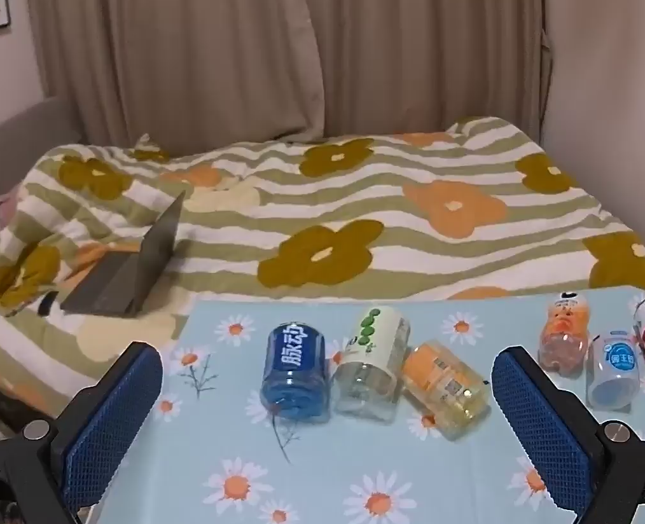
Query: Say the depth of the point at (315, 16). (Unit: m) A rough figure will do.
Result: 1.3
Query: If you stretched a string from the point at (94, 184) straight to the point at (497, 327), how long would it be (m)? A rough figure will do.
Result: 1.2
Query: Find the depth of the point at (497, 327). (Unit: m) A rough figure will do.
Result: 0.5
Query: What distance separates the point at (438, 100) from the camera (m)? A rough figure will do.
Result: 1.6
